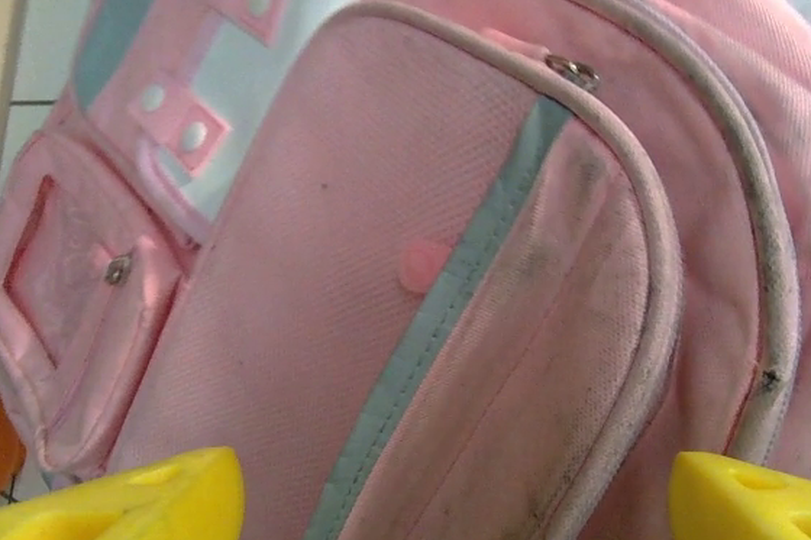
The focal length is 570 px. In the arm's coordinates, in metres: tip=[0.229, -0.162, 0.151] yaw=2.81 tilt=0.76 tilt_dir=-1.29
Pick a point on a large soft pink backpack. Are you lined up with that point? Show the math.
Large soft pink backpack: at (464, 222)
Where the gripper would land if lowered straight down: (533, 448)
Error right in the picture ~ -0.018 m
Error up in the picture ~ 0.053 m
Picture right, in the arm's axes = (cos(yaw), sin(yaw)) = (cos(2.81), sin(2.81)) = (-0.946, 0.326)
Picture up, in the arm's axes = (-sin(yaw), cos(yaw)) = (-0.326, -0.946)
Move = error right * picture right + error up * picture up = -0.018 * (-0.946, 0.326) + 0.053 * (-0.326, -0.946) = (0.000, -0.056) m
New position = tip + move = (0.229, -0.162) + (0.000, -0.056) = (0.229, -0.218) m
Length of the move = sqrt(0.000**2 + (-0.056)**2) = 0.056 m
Lined up (within 0.02 m)? 0.056 >= 0.02, so no
